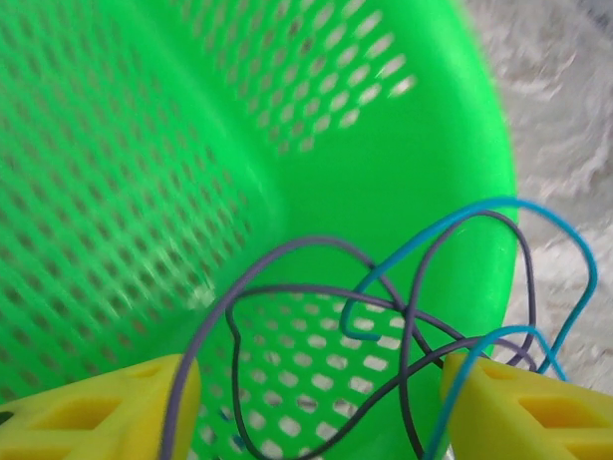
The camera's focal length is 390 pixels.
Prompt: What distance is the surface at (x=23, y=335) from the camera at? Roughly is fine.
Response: It's 14 cm away.

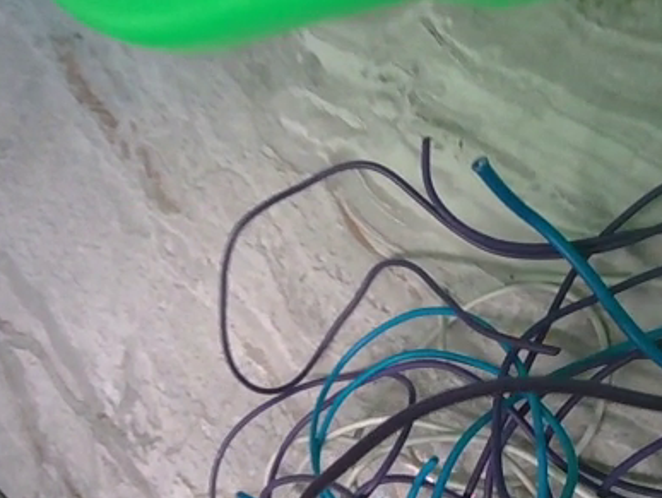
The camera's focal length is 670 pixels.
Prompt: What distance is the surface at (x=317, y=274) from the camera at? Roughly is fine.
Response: It's 20 cm away.

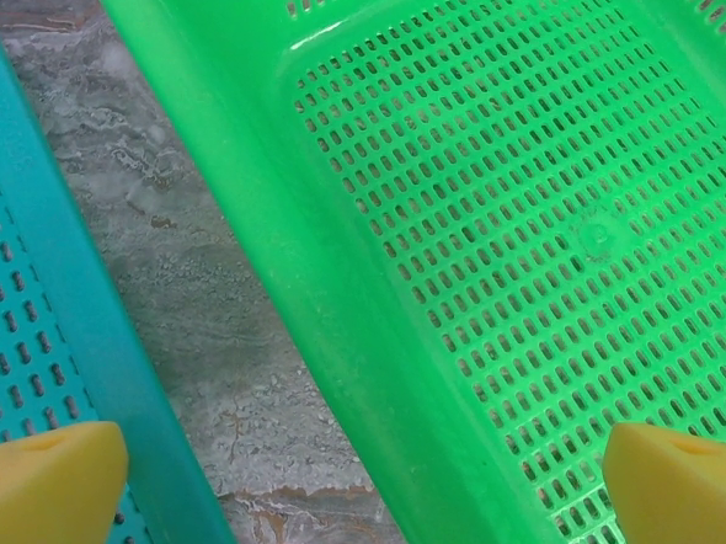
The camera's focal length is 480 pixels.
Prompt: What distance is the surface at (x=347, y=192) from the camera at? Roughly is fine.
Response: It's 22 cm away.

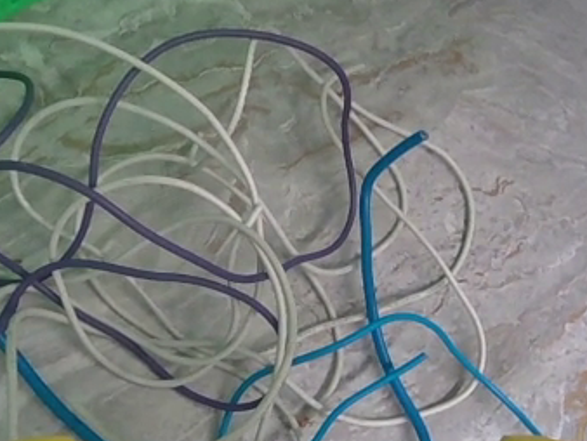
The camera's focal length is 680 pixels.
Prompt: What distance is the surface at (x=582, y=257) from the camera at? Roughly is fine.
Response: It's 22 cm away.

